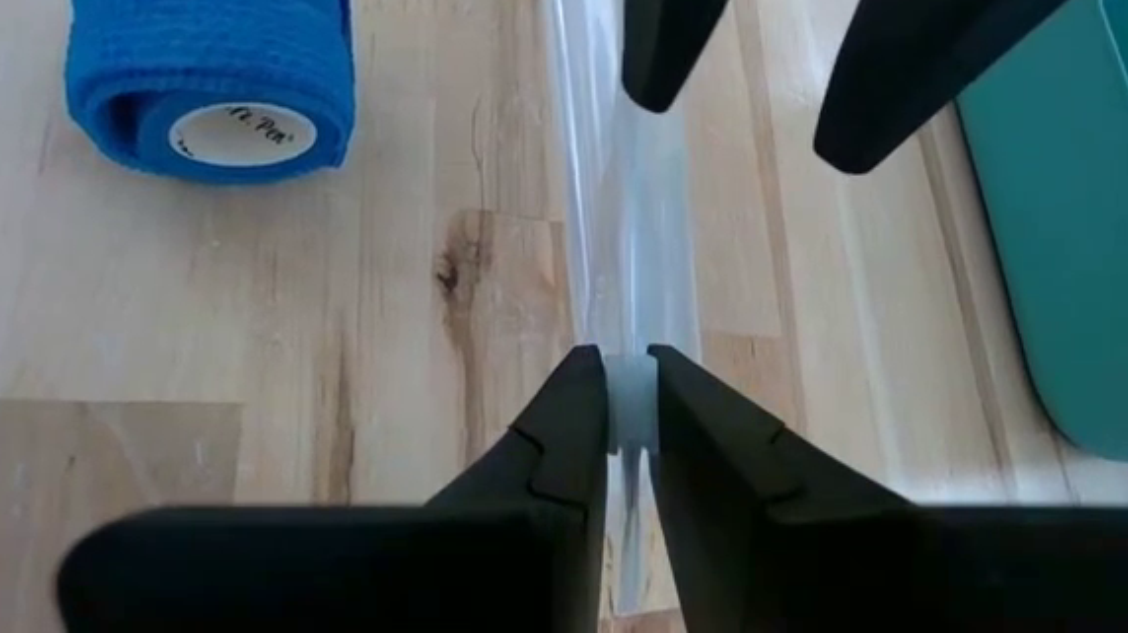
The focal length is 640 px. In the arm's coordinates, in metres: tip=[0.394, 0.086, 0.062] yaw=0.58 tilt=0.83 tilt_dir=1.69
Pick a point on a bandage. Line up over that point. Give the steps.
Bandage: at (211, 44)
Going straight down, the gripper lands at: (483, 433)
Gap right in the image: about -0.075 m
Gap up in the image: about 0.060 m
Image right, in the arm's axes = (cos(yaw), sin(yaw)) = (cos(0.58), sin(0.58)) = (0.836, 0.548)
Image up, in the arm's axes = (-sin(yaw), cos(yaw)) = (-0.548, 0.836)
Move = gap right * image right + gap up * image up = -0.075 * (0.836, 0.548) + 0.060 * (-0.548, 0.836) = (-0.096, 0.009) m
Goal = tip + move = (0.394, 0.086) + (-0.096, 0.009) = (0.298, 0.095) m
Length of the move = sqrt((-0.096)^2 + 0.009^2) = 0.096 m
Lined up already (within 0.02 m)? 0.096 >= 0.02, so no
